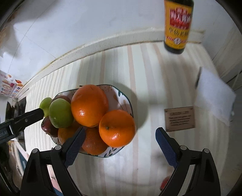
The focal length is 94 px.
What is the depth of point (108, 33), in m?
0.215
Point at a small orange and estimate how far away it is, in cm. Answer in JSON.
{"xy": [117, 128], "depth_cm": 12.9}
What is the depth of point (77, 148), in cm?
8.4
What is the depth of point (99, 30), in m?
0.200
